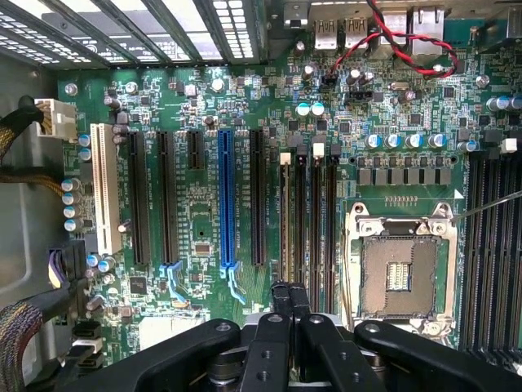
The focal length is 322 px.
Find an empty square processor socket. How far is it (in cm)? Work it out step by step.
Position in the image: (396, 274)
Edge pixels: (397, 317), (400, 237)
Size in pixels = √((400 - 397)² + (317 - 237)²) = 80 px
Physical size ≈ 5.6 cm
Distance = focal length · physical size / size in pixels = 322 · 5.6 / 80 = 22.5 cm
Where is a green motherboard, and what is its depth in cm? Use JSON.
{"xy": [204, 211], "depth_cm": 22.1}
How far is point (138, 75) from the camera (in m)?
0.213
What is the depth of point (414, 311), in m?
0.219
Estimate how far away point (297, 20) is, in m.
0.178
